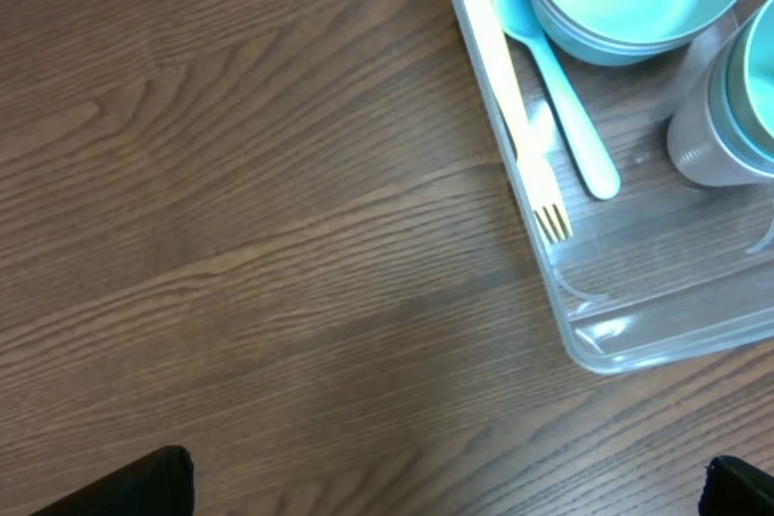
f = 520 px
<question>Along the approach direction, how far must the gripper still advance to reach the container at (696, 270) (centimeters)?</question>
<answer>22.4 cm.</answer>
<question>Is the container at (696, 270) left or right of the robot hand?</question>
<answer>Right.</answer>
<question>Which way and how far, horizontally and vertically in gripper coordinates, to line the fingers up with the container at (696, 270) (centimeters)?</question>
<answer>Right: 15.3 cm, then down: 5.9 cm.</answer>
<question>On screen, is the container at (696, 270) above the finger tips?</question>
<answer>Yes.</answer>
